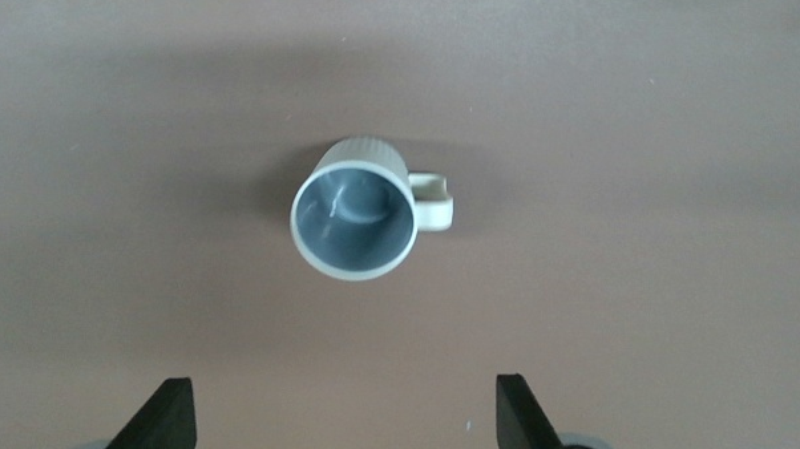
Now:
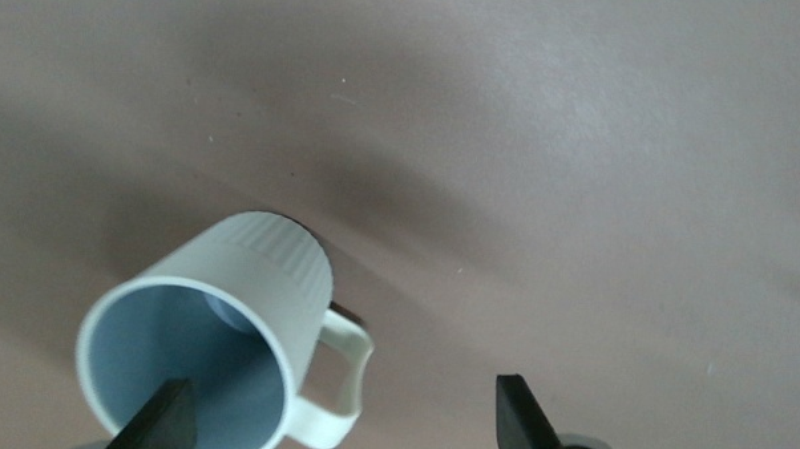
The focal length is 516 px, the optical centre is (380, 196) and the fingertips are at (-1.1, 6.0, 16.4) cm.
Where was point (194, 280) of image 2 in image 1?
[335, 163]
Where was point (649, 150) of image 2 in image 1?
out of view
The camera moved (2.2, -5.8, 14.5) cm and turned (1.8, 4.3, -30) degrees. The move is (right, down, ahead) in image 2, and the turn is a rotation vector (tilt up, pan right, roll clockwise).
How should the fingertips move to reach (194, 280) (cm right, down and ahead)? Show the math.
In image 1: (335, 163)
Lens distortion: small
Without the rotation = (335, 163) rotated by (-1.8, -4.3, 30) degrees = (316, 150)
Parallax in y = 150 - 280 = -130 px
Pixels from centre = 150 - 196 = -46 px
Depth = (focal length * move down - pixels from centre * move ahead) / parallax = (516 * (-5.8) - (-46) * 14.5) / (-130) = (-2992.8 - (-667)) / (-130) = -2325.8 / (-130) = 17.9 cm
Right of the camera = (x - centre x) * depth / focal length = (194 - 380) * 17.9 / 516 = -6.5 cm
Down from the camera = (y - centre y) * depth / focal length = (280 - 196) * 17.9 / 516 = 2.9 cm
Offset = (right, down, depth) - fingertips = (-6.5, 2.9, 17.9) - (-1.1, 6.0, 16.4) = (-5.4, -3.1, 1.5) cm
Between the fingers? no
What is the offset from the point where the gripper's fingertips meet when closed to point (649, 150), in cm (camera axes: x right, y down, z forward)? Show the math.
In image 1: out of view, so can't triangulate
Depth by eye ~ 23.8 cm
Right of the camera = (x - centre x) * depth / focal length = (649 - 380) * 23.8 / 516 = 12.4 cm
Down from the camera = (y - centre y) * depth / focal length = (150 - 196) * 23.8 / 516 = -2.1 cm
Offset = (right, down, depth) - fingertips = (12.4, -2.1, 23.8) - (-1.1, 6.0, 16.4) = (13.5, -8.1, 7.4) cm
Between the fingers? no
